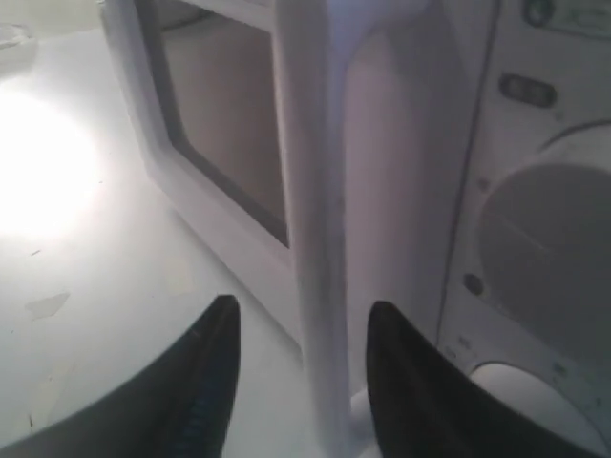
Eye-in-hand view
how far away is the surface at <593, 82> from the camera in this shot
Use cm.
Maybe 8.4 cm.
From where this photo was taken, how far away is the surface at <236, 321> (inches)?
Approximately 4.4 in.
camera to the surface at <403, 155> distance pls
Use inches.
It's 5.2 in away.
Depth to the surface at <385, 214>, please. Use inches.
I'd estimate 5.8 in.
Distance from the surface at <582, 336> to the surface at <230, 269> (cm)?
26.8 cm
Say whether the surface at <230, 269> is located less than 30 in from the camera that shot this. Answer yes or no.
yes
